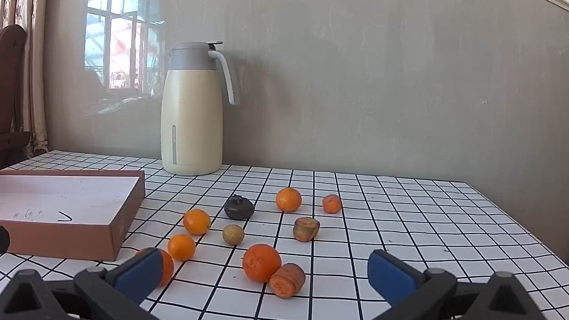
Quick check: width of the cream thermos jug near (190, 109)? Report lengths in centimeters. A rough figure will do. 13 cm.
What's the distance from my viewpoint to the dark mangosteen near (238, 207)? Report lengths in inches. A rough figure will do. 18 in.
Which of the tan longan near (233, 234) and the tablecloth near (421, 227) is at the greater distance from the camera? The tablecloth.
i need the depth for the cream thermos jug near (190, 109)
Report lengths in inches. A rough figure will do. 24 in.
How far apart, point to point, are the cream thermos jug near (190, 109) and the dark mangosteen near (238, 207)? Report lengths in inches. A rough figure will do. 10 in.
